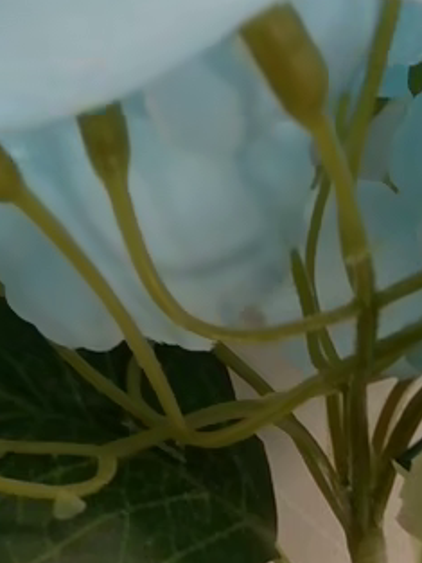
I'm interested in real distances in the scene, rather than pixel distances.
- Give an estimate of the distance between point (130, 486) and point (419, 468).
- 1.4 inches
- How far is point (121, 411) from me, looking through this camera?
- 3.3 inches
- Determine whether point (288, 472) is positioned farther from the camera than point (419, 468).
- yes
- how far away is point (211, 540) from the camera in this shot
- 3.2 inches
